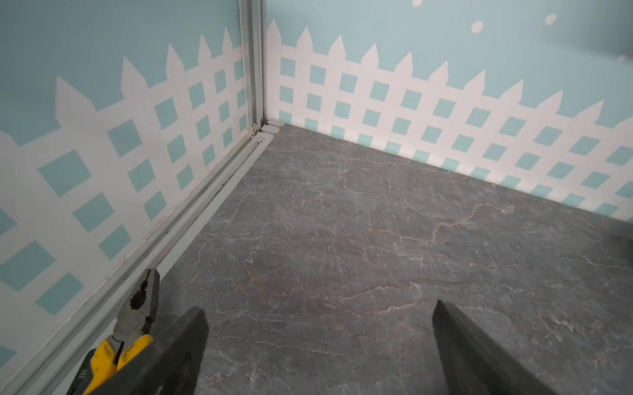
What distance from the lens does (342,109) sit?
0.46 m

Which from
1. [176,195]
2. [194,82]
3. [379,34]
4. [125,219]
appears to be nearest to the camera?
[125,219]

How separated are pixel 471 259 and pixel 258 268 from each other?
0.27m

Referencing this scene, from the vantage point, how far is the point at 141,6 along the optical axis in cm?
22.3

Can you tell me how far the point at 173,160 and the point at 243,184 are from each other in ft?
0.32

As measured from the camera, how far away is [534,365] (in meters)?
0.23

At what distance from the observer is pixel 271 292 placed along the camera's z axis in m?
0.24

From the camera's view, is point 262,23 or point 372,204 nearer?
point 372,204

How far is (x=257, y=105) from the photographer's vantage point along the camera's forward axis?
0.47 m

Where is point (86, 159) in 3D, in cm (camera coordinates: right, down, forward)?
(-21.3, -3.3, 21.9)

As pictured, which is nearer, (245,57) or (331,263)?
(331,263)

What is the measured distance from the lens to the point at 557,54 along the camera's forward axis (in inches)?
13.02

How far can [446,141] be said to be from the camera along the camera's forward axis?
0.45 metres

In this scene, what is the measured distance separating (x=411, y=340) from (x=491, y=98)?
15.07 inches

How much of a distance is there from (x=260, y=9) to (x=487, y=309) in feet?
1.66

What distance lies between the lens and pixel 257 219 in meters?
0.30

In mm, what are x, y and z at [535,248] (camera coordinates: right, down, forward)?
(317, 69, 338)

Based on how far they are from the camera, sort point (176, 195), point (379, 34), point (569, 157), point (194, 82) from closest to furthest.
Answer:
point (194, 82)
point (176, 195)
point (379, 34)
point (569, 157)

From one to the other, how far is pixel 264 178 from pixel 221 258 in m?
0.13

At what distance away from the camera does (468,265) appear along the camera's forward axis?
0.30 metres

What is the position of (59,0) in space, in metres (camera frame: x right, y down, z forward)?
(-0.188, -0.135, 0.168)

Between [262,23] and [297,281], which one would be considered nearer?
[297,281]

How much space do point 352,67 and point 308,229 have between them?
28.6cm
